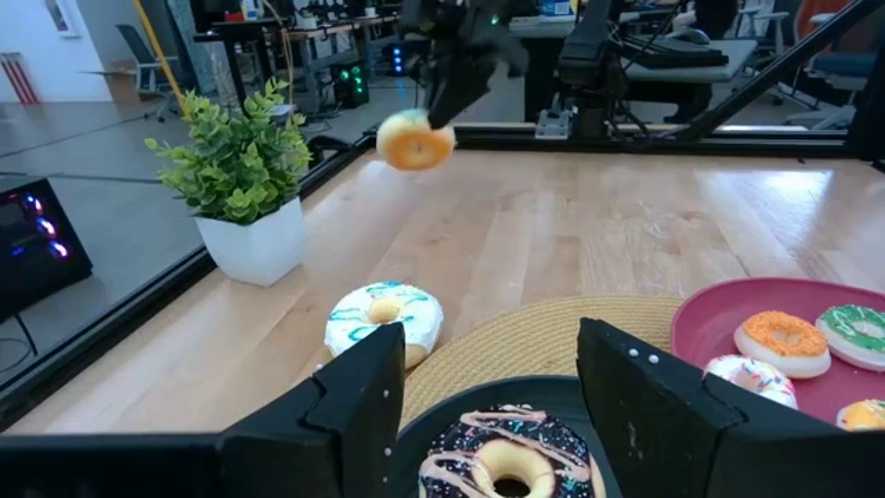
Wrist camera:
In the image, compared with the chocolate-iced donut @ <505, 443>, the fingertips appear higher.
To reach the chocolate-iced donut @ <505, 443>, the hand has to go right.
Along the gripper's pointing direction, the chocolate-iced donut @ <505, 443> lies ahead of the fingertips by 81 mm.
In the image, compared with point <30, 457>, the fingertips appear higher.
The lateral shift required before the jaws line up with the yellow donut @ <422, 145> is 38 mm left.
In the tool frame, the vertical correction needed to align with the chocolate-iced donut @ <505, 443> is 109 mm down.
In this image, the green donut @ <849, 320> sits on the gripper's right.
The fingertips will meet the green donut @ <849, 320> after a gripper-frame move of 255 mm right, 85 mm down and 164 mm forward.
